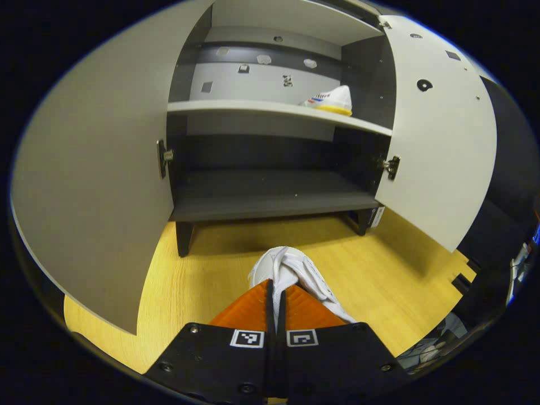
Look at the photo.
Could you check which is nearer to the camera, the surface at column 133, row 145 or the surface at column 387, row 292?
The surface at column 133, row 145.
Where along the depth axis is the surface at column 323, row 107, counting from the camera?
Roughly 0.283 m.
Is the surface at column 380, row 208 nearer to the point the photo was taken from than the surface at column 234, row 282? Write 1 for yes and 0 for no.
0
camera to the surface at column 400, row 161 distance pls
Roughly 0.297 m.
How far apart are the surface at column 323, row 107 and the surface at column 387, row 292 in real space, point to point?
Roughly 0.432 m.
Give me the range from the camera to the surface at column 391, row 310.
Roughly 0.218 m.
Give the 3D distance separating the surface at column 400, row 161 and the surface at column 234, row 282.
Roughly 0.427 m.
